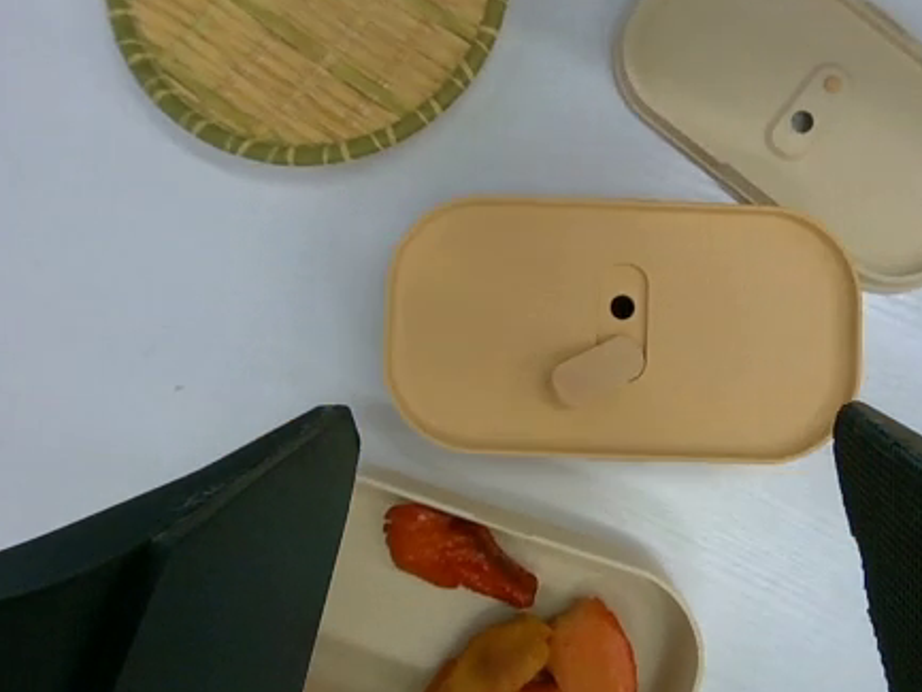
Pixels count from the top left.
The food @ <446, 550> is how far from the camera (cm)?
Approximately 33.6 centimeters.
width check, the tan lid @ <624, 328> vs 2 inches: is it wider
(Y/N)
Y.
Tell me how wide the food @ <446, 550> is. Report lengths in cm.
Approximately 3.0 centimeters.
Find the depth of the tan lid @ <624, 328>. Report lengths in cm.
Approximately 33.3 centimeters.
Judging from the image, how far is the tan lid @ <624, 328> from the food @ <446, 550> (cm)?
Approximately 11.5 centimeters.
